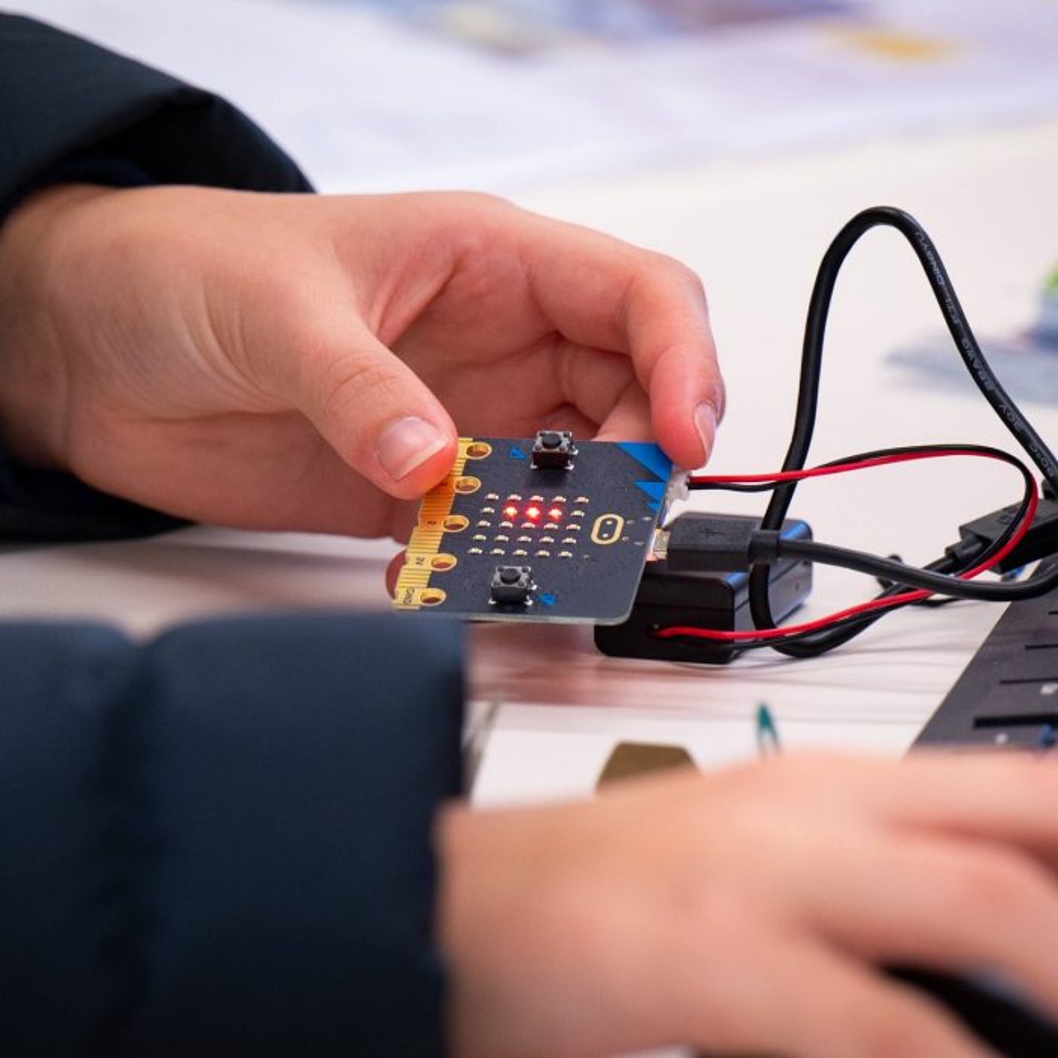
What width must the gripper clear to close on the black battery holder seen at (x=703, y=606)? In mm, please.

24

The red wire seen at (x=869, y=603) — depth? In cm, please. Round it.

55

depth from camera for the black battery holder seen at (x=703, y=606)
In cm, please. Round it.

55

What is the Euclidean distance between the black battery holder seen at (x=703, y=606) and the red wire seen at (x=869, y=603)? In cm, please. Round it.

3

